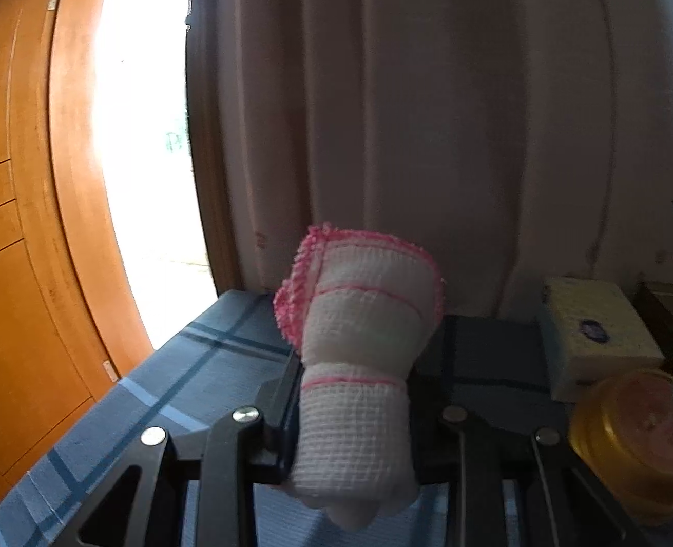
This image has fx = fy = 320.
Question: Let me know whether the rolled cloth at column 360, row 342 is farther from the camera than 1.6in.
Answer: yes

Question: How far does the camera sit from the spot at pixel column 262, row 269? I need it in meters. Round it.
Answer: 0.36m

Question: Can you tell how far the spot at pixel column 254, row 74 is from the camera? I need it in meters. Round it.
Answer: 0.23m

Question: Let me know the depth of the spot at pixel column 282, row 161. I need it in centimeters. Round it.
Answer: 28cm

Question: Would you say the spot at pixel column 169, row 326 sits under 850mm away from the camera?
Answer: no

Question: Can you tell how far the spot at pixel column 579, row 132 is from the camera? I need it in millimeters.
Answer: 189mm

